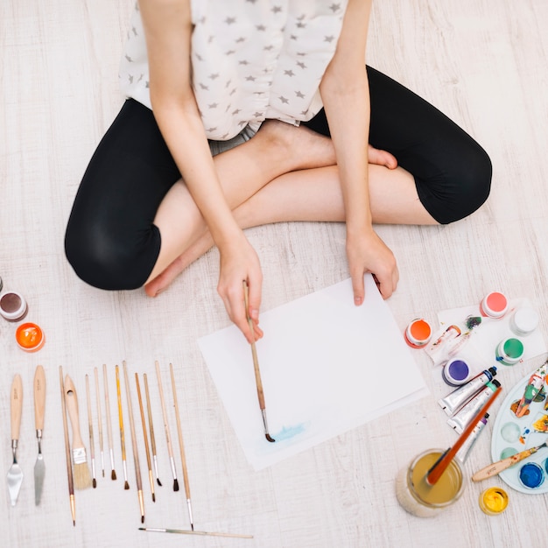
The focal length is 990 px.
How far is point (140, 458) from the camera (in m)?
1.480
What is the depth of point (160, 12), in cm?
123.6
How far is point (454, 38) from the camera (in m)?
1.756
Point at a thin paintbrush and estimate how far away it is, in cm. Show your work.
Location: (181, 449)
Opposite edges: (171, 363), (193, 530)
Apparent span = sqrt((193 - 171)**2 + (530 - 363)**2) = 168 px
Real span ~ 25.0 cm
Distance = focal length * real span / apparent span = 990 * 25.0 / 168 = 147.3 cm
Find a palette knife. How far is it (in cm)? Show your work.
Location: (39, 428)
Opposite edges: (38, 503), (39, 365)
Apparent span = sqrt((39 - 38)**2 + (503 - 365)**2) = 138 px
Real span ~ 20.6 cm
Distance = focal length * real span / apparent span = 990 * 20.6 / 138 = 147.8 cm
